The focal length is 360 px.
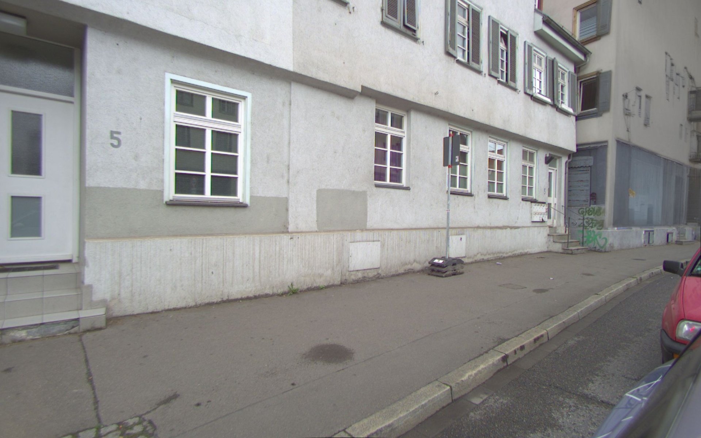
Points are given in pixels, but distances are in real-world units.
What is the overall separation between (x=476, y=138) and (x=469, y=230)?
7.92ft

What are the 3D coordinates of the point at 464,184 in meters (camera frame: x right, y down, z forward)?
(3.16, -0.79, 9.62)

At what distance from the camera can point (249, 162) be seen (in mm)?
5621

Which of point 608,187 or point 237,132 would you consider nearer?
point 237,132

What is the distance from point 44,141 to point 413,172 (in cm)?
636

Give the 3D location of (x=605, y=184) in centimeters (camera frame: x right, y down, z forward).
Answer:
(954, -105, 1330)

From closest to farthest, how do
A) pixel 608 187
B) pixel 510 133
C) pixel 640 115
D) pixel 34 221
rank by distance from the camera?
pixel 34 221
pixel 510 133
pixel 608 187
pixel 640 115

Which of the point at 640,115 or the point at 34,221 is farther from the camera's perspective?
the point at 640,115

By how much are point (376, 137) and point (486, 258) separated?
4681 mm

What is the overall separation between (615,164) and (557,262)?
6.34 metres

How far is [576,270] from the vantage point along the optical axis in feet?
28.3

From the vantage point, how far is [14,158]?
4.60 metres

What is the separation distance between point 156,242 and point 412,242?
5078 millimetres

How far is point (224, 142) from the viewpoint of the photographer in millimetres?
5418

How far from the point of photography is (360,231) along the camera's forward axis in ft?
22.7

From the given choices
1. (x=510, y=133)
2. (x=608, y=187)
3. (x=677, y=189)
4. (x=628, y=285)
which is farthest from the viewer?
(x=677, y=189)

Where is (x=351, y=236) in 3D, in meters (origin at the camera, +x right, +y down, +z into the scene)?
(0.10, 0.39, 6.76)

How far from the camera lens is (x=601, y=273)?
8.35 meters

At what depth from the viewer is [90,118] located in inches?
171

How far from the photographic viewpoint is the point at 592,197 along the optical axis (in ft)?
45.2

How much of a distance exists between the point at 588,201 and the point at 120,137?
50.2 feet

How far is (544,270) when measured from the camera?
8491 mm

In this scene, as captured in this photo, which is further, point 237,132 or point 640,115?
point 640,115
